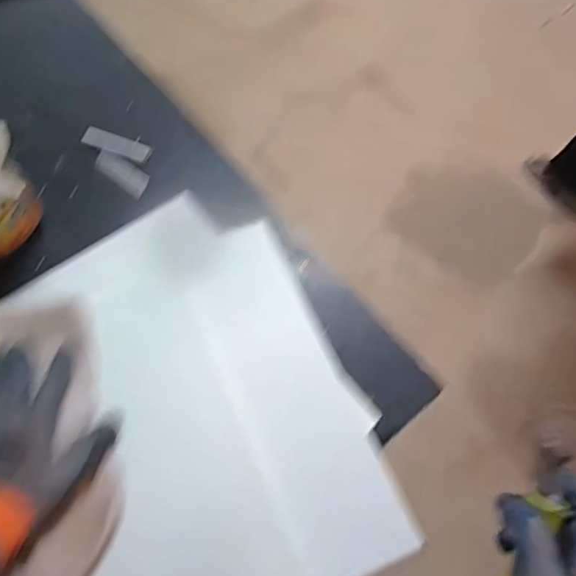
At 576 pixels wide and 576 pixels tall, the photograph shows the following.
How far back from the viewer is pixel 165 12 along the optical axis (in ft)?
4.82

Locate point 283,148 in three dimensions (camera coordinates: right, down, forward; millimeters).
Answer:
(-19, -543, 1744)

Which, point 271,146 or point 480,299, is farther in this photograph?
point 271,146

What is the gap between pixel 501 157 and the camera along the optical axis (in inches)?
70.96

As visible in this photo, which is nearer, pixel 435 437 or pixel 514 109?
pixel 435 437

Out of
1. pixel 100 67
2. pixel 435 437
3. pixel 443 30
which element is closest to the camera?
pixel 100 67

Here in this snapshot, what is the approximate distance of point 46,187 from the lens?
638 mm

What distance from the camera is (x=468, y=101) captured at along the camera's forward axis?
1.74 m

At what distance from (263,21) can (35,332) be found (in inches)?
62.27

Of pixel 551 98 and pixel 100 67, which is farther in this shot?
pixel 551 98

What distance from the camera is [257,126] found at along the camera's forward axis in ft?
5.57

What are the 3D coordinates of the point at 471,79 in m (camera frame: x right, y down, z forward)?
(0.660, -0.773, 1.701)

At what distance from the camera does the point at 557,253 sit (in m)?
1.66

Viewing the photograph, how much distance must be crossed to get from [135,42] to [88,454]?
4.420 ft

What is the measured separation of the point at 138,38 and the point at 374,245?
1.01 metres

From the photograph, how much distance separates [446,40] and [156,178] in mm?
1441

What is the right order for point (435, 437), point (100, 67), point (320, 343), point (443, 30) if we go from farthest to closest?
point (443, 30), point (435, 437), point (100, 67), point (320, 343)

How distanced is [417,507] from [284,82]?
4.586ft

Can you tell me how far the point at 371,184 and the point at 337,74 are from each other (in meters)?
0.44

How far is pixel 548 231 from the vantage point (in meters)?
1.71

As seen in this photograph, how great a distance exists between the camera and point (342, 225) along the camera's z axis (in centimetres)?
156.8

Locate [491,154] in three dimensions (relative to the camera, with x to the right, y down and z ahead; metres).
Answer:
(0.749, -0.516, 1.807)

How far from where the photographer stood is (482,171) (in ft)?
6.04
